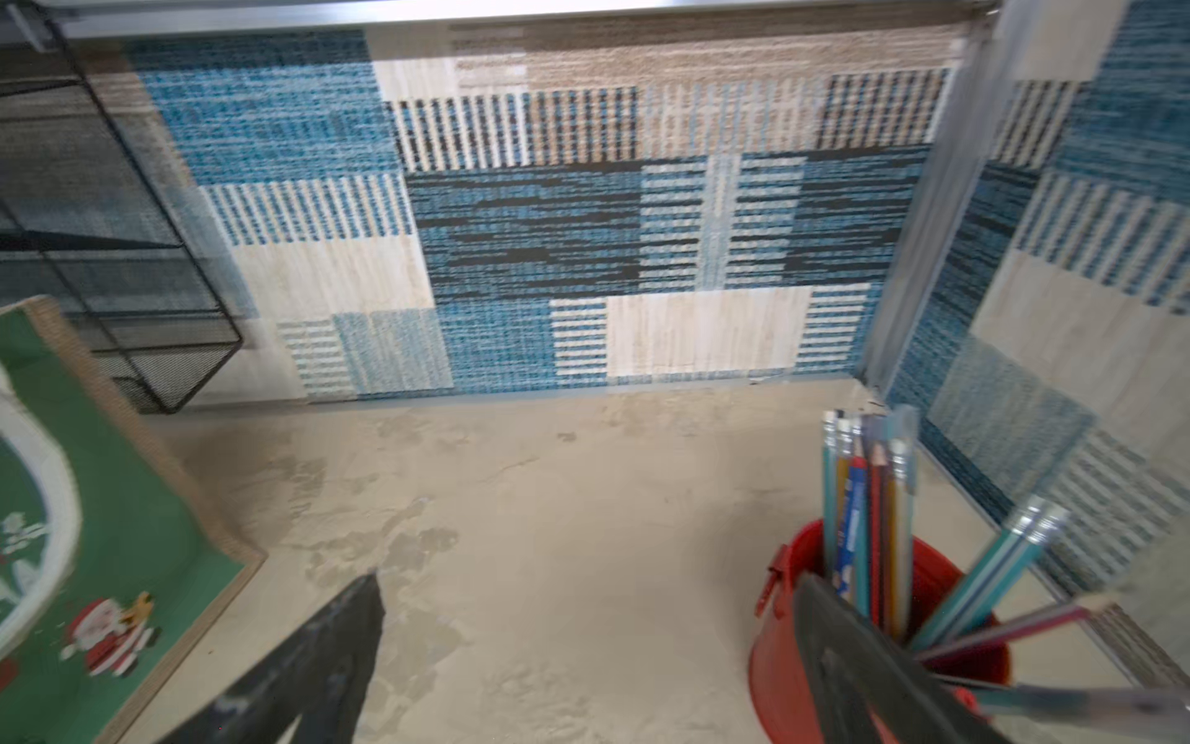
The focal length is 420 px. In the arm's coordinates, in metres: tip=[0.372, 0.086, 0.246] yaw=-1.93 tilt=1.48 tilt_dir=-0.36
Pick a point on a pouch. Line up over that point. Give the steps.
Pouch: at (116, 515)
Where the gripper would land: below the picture
Gap right in the picture ≈ -0.331 m
Gap up in the picture ≈ 0.137 m
Picture right, in the arm's axes = (cos(yaw), sin(yaw)) = (cos(-1.93), sin(-1.93)) = (-0.352, -0.936)
Picture up, in the arm's axes = (-sin(yaw), cos(yaw)) = (0.936, -0.352)
Move = gap right × picture right + gap up × picture up = -0.331 × (-0.352, -0.936) + 0.137 × (0.936, -0.352) = (0.245, 0.262) m
New position = tip + move = (0.372, 0.086) + (0.245, 0.262) = (0.617, 0.348) m
Distance to move = √(0.245² + 0.262²) = 0.359 m
Lined up before the move (within 0.02 m)? 0.359 ≥ 0.02, so no
